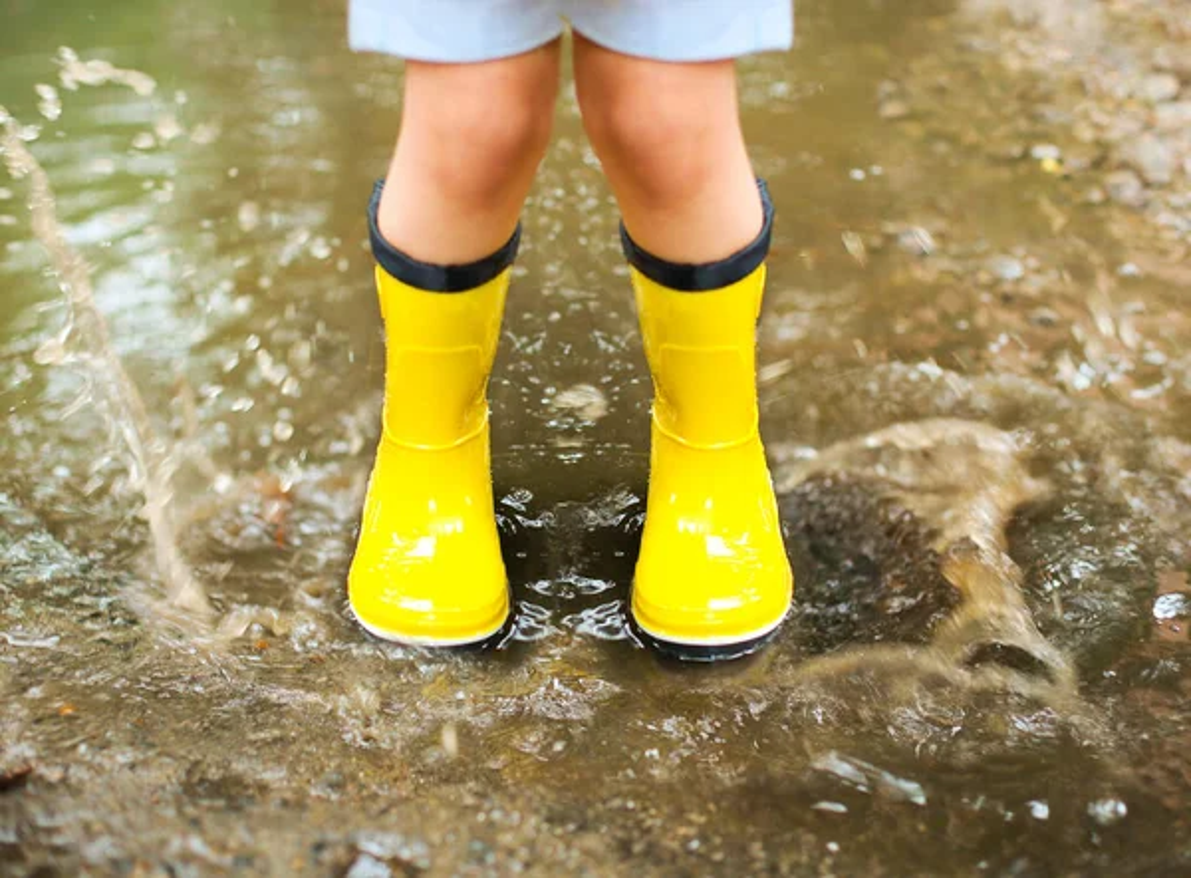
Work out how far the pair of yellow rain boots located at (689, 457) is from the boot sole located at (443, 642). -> About 6.4 in, straight-line.
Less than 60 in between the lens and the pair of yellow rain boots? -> yes
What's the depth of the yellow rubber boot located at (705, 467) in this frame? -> It's about 37.0 in away.
